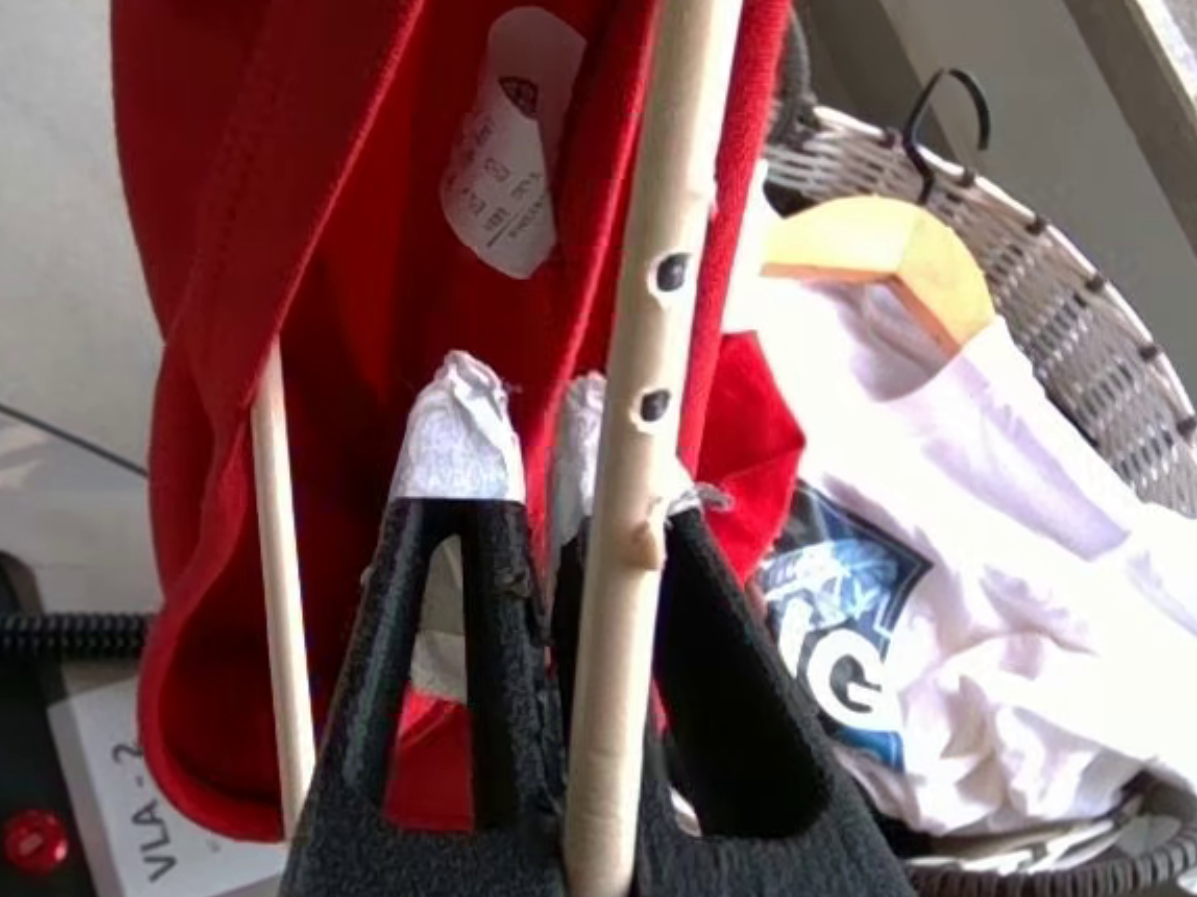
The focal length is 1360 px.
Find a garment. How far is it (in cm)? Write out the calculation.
Position in the image: (1027, 626)
Edge pixels: (1023, 358), (1037, 825)
Size in pixels = √((1037 − 1023)² + (825 − 358)²) = 467 px
True size ≈ 20.5 cm
Distance from the camera = focal length × true size ÷ size in pixels = 1360 × 20.5 ÷ 467 = 59.7 cm
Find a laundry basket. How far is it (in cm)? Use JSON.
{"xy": [1129, 852], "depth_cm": 52.4}
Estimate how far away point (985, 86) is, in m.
0.92
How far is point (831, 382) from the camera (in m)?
0.64
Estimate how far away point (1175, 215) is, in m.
0.79
